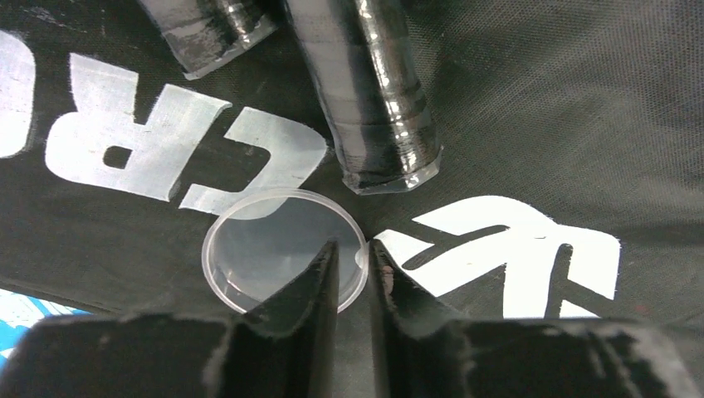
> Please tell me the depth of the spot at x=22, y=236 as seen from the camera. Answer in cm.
13.9
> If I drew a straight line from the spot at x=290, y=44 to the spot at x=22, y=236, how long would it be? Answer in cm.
13.3
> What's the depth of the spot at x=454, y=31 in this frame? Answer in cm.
9.2
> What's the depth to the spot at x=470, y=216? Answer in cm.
13.1
